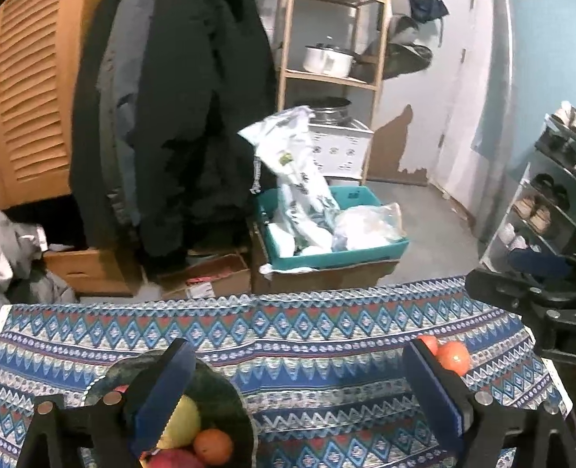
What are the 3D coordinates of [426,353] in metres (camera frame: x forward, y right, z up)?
(0.088, 0.054, -0.045)

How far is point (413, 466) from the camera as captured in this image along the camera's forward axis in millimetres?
230

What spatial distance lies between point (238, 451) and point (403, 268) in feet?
3.461

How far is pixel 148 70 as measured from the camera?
40.3cm

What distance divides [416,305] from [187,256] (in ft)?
2.320

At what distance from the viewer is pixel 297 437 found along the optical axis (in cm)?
25.6

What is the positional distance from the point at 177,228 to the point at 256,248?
0.695 ft

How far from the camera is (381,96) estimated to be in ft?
4.778

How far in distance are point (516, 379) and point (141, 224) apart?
84.2 centimetres

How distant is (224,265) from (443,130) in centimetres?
174.5

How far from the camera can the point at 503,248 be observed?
104.2 cm

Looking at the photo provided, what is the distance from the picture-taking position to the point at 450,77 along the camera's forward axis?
1.364 metres

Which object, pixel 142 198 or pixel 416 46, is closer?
pixel 142 198

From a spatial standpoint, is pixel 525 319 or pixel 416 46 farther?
pixel 416 46

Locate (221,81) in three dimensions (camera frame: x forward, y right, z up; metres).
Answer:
(0.501, -0.141, 0.326)

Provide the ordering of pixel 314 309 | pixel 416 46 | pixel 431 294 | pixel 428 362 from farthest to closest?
pixel 416 46 → pixel 431 294 → pixel 314 309 → pixel 428 362

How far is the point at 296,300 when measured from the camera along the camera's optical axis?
1.420ft

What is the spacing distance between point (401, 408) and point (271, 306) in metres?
0.258

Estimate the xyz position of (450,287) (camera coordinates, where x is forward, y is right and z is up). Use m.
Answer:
(0.491, 0.342, -0.105)

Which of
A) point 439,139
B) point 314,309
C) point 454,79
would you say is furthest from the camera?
point 439,139

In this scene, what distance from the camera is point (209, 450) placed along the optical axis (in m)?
0.218

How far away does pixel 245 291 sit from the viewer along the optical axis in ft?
2.532
